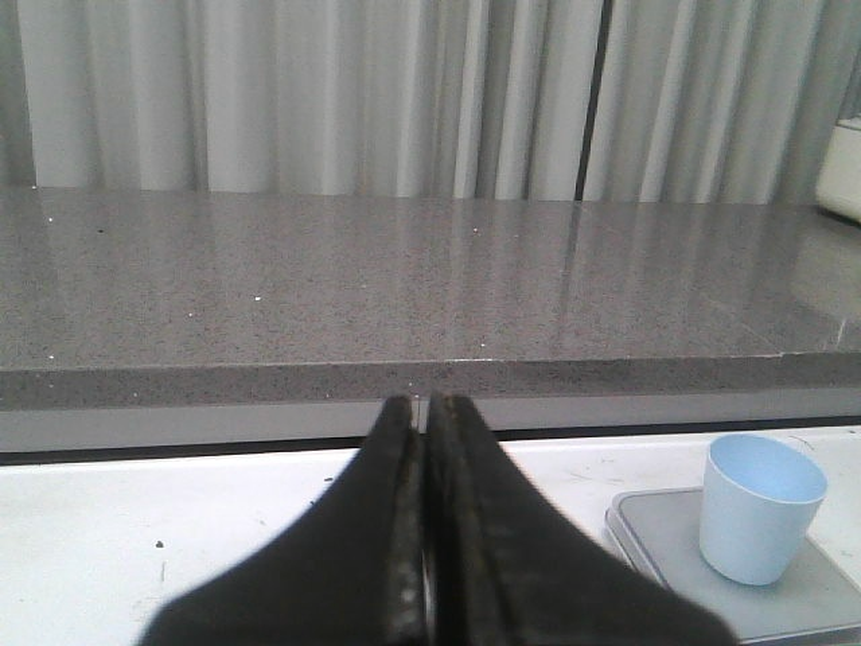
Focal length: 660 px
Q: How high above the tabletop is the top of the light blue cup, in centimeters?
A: Approx. 12.2 centimeters
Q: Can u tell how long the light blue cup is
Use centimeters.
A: Approx. 10.1 centimeters
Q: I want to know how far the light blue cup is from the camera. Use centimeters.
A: Approx. 42.7 centimeters
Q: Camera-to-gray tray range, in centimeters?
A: Approx. 45.5 centimeters
